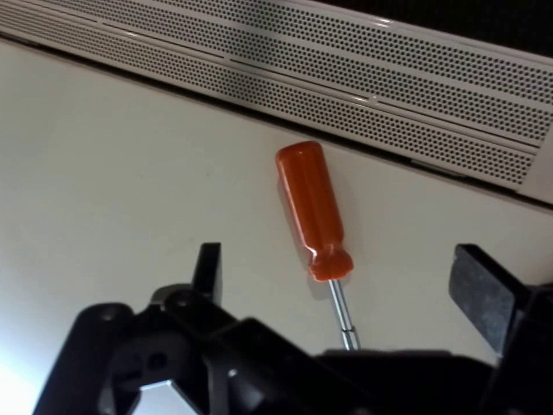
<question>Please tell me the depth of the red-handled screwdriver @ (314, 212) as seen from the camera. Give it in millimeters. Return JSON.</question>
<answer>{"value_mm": 255}</answer>
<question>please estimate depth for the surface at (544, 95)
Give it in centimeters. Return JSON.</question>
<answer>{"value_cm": 37.0}</answer>
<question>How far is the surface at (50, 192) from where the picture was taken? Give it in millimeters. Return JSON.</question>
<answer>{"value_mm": 329}</answer>
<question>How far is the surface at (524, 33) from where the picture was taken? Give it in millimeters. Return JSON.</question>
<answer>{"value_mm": 367}</answer>
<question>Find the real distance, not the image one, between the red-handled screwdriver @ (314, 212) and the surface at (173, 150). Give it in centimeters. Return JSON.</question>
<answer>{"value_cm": 11.1}</answer>
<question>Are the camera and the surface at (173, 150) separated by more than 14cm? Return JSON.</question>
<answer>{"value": true}</answer>
